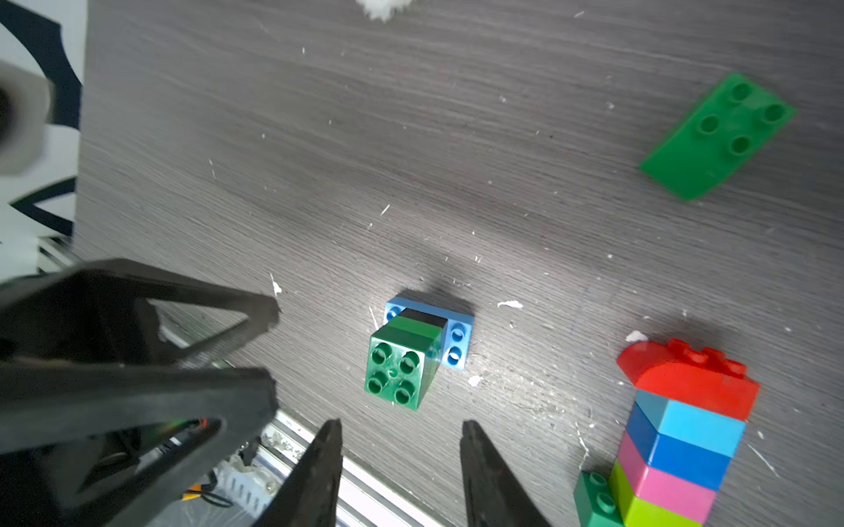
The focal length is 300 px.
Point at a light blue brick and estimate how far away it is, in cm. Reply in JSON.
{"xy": [678, 420], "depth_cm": 15.3}
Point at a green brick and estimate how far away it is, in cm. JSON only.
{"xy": [740, 116], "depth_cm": 14.1}
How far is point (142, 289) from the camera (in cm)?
14.2
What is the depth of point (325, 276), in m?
0.256
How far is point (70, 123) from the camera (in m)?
0.371
